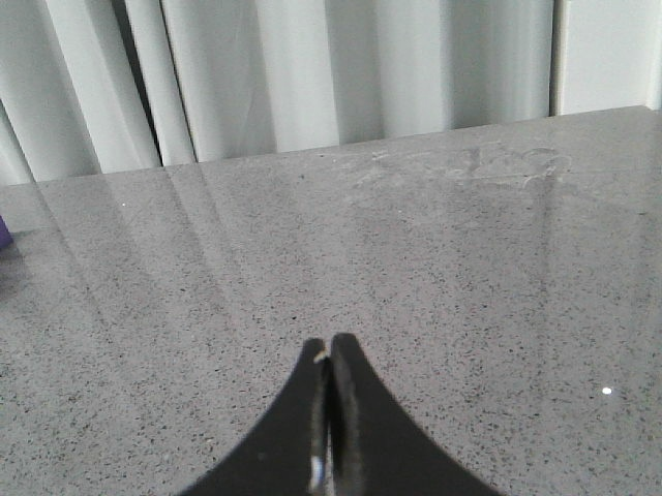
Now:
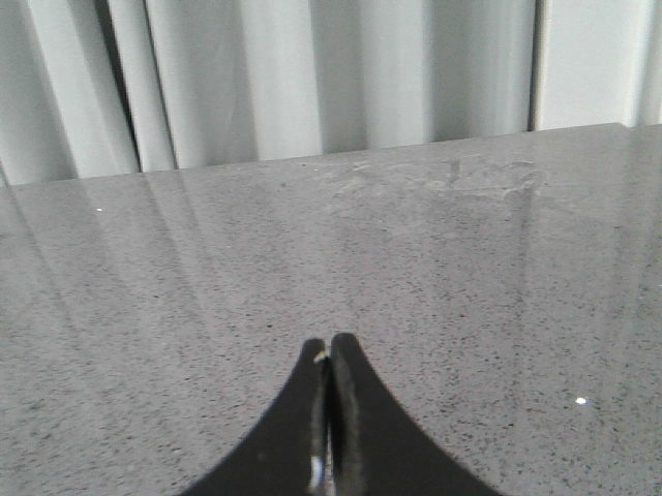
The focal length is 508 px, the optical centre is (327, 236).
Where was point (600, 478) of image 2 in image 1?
[627, 468]
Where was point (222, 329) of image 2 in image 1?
[248, 321]
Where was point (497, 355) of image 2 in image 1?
[521, 346]
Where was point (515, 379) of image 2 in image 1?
[540, 369]
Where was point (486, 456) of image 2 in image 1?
[512, 445]
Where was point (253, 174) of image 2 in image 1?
[273, 165]
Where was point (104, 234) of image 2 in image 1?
[130, 228]
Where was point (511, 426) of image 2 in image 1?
[536, 416]
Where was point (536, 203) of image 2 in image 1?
[558, 190]
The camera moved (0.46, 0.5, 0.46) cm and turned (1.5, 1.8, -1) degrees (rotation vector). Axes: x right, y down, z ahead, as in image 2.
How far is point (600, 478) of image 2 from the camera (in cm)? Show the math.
Same point in image 1: (627, 468)
Lens distortion: small
Without the rotation = (627, 468) rotated by (-1.5, -1.8, 1) degrees = (605, 485)
Shift in y = 485 - 478 = 7 px, too small to triangulate
Depth by eye ≈ 25.8 cm
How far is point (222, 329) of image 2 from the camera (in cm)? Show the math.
Same point in image 1: (248, 321)
Lens distortion: small
Without the rotation = (248, 321) rotated by (-1.5, -1.8, 1) degrees = (230, 334)
Shift in x = 230 - 222 = 8 px, too small to triangulate
Depth by eye ≈ 40.8 cm
